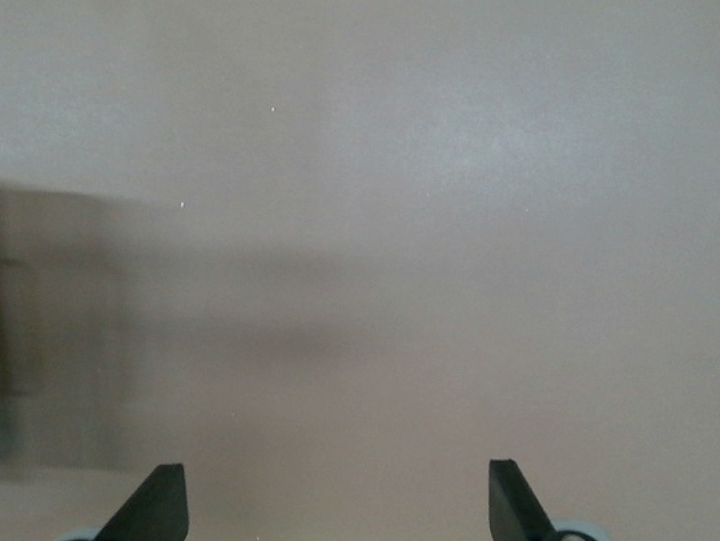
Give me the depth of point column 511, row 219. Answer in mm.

The distance between the camera and point column 511, row 219 comes out to 588 mm.

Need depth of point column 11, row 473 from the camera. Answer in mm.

Seen from the camera, point column 11, row 473 lies at a depth of 689 mm.

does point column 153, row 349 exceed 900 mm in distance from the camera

no

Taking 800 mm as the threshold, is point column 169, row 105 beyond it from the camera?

no

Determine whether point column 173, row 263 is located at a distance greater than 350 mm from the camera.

yes

